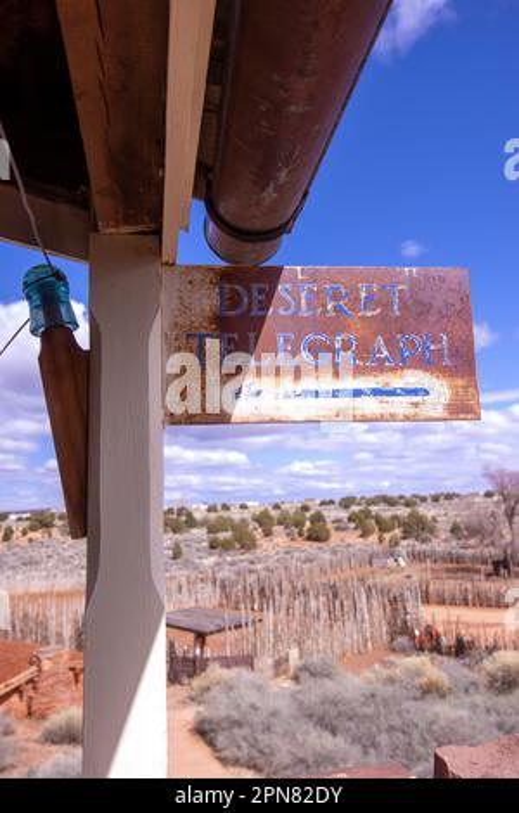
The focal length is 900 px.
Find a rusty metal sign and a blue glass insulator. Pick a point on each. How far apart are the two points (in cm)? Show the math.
Rusty metal sign: at (319, 346), depth ~ 148.5 cm
Blue glass insulator: at (49, 300), depth ~ 149.7 cm
Offset across the image ~ 45.7 cm
Depth offset = 149.7 - 148.5 = 1.2 cm
Total distance = sqrt(offset across the image**2 + depth offset**2) = sqrt(45.7**2 + 1.2**2) = 45.7 cm
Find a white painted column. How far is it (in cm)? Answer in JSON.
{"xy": [125, 516], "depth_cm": 141.7}
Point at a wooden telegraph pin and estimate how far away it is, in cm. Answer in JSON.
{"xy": [61, 383], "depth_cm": 144.5}
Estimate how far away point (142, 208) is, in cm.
148.6
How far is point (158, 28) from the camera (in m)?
1.181
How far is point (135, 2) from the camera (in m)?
1.140
